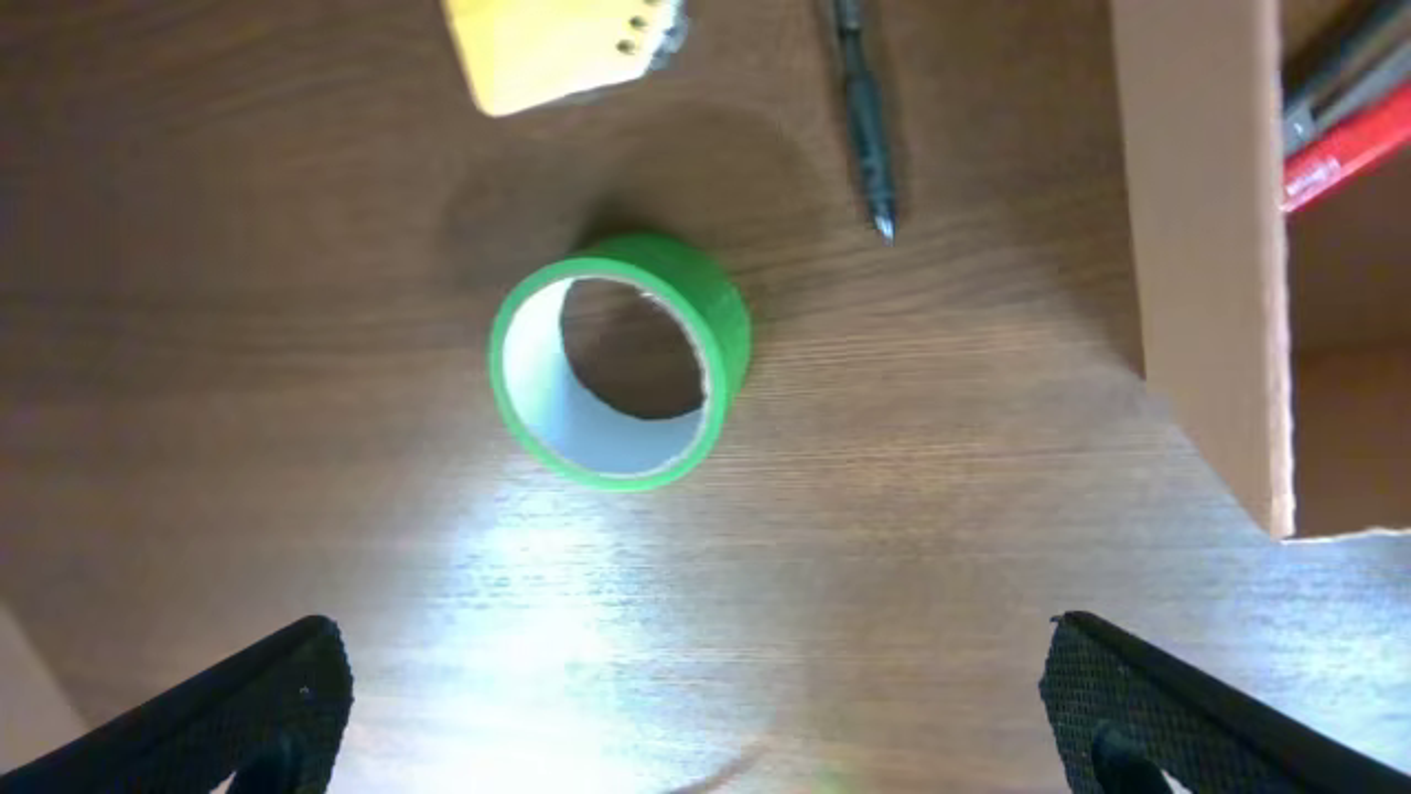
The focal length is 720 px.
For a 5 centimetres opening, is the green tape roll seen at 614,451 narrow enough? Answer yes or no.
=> No
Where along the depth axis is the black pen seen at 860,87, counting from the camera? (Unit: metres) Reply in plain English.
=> In this image, the depth of the black pen seen at 860,87 is roughly 0.239 metres.
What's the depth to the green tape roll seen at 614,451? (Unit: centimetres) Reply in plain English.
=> From the lens, the green tape roll seen at 614,451 is about 28.7 centimetres away.
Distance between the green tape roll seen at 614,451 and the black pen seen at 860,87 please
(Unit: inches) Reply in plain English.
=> As the crow flies, the green tape roll seen at 614,451 to the black pen seen at 860,87 is 6.3 inches.
